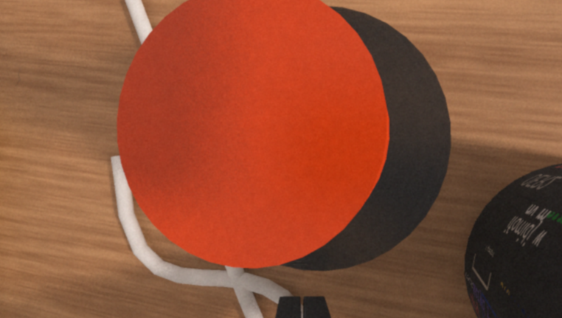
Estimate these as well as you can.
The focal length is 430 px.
the bottle @ (282,130) z-depth (inches): 1.7
the point at (420,313) z-depth (inches): 6.2
the point at (553,46) z-depth (inches): 5.7
